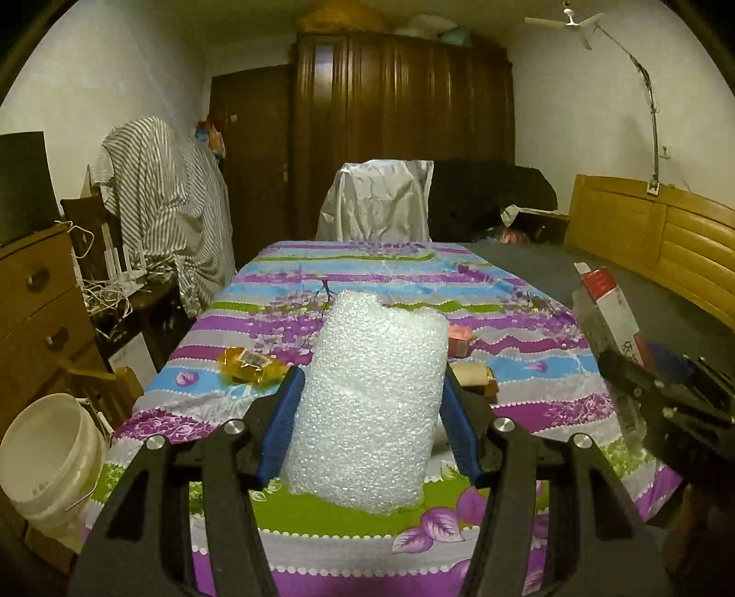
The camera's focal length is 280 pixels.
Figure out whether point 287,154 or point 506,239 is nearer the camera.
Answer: point 506,239
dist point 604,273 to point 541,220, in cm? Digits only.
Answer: 176
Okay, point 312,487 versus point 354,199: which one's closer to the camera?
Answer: point 312,487
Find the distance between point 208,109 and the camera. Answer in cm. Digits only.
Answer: 195
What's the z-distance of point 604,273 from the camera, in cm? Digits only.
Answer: 15
